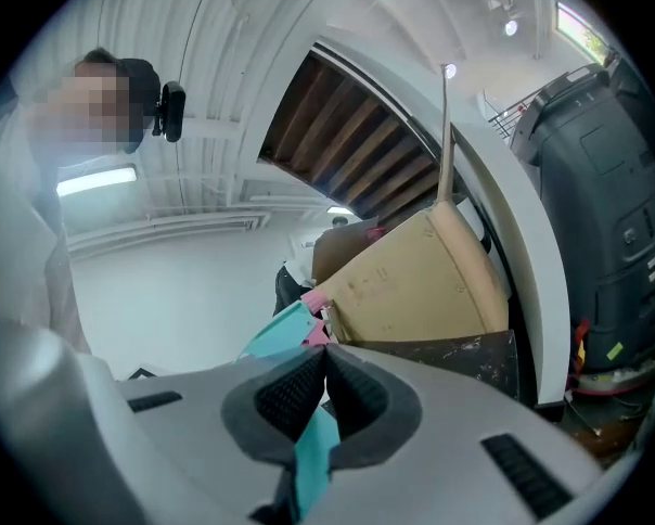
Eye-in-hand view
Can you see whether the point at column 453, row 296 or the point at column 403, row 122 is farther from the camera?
The point at column 403, row 122.

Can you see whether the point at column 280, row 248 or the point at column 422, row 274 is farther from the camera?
The point at column 280, row 248.

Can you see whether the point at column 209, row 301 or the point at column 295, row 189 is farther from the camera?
The point at column 295, row 189.

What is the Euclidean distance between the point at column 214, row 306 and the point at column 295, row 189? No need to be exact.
2.2 m.

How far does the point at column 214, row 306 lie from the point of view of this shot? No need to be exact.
2.0 m.

